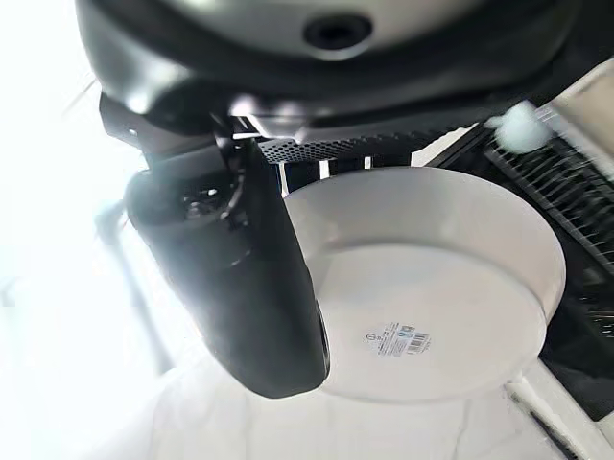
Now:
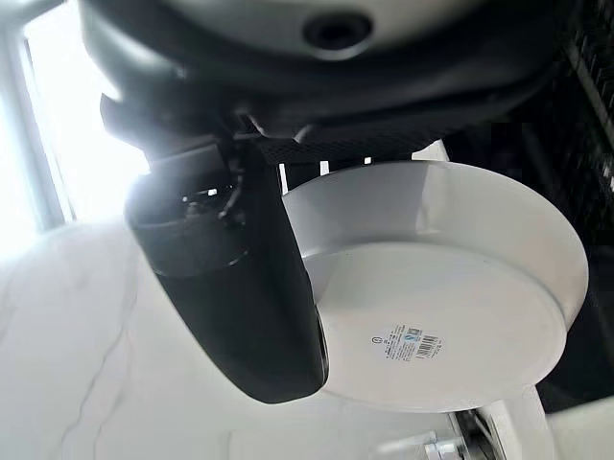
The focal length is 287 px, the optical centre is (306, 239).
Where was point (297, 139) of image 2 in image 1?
on the gripper
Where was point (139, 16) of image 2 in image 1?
on the gripper
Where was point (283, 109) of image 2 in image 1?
on the gripper
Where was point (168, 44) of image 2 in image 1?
on the gripper
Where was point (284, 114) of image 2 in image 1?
on the gripper
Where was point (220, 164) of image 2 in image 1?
on the gripper
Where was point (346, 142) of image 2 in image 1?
on the gripper
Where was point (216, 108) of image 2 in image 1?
on the gripper
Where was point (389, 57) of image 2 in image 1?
on the gripper
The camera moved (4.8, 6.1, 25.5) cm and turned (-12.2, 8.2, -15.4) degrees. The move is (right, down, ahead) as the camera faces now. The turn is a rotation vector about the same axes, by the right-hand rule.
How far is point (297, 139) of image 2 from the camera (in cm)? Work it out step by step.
Same point in image 1: it moves with the camera, so can't triangulate
Depth by eye ≈ 6.1 cm
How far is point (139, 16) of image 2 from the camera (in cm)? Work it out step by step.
Same point in image 1: it moves with the camera, so can't triangulate
Depth by eye ≈ 3.9 cm
